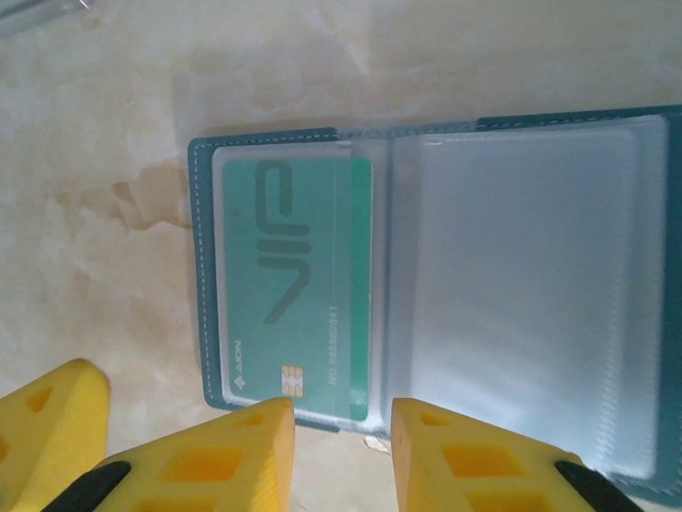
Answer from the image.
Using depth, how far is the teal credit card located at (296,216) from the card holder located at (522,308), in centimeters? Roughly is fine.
7 cm

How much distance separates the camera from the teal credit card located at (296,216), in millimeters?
138 mm

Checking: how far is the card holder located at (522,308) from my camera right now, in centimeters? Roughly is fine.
12 cm

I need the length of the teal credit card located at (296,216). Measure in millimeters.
82 mm

